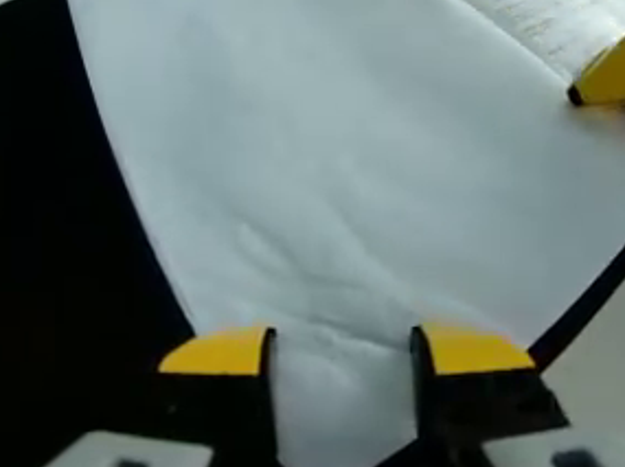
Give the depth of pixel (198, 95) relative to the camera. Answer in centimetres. 18.2 centimetres
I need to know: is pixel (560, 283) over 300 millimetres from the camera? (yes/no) No
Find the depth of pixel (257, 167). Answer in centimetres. 16.3 centimetres
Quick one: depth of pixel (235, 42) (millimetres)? 198 millimetres
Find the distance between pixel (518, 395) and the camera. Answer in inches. 2.9 inches
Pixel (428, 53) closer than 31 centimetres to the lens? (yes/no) Yes
